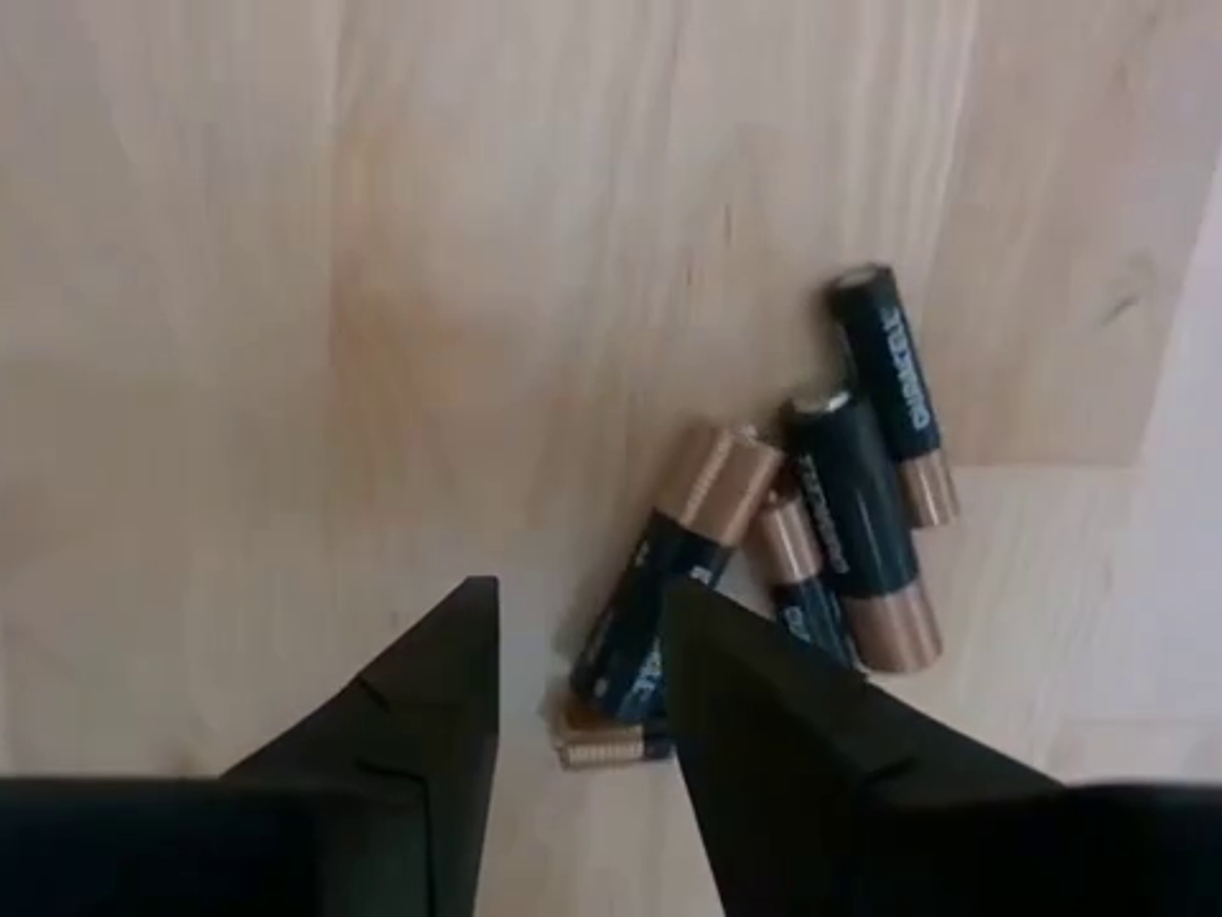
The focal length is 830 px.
Check whether the width of the small battery at (836, 441) is under 30 mm. Format: JSON
Answer: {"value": true}
Distance of the small battery at (836, 441) from the lens? (in millimeters) Roughly is fine. Format: JSON
Answer: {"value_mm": 123}
Give me a length estimate for the small battery at (836, 441). (in millimeters) Roughly is fine. Format: JSON
Answer: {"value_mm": 49}
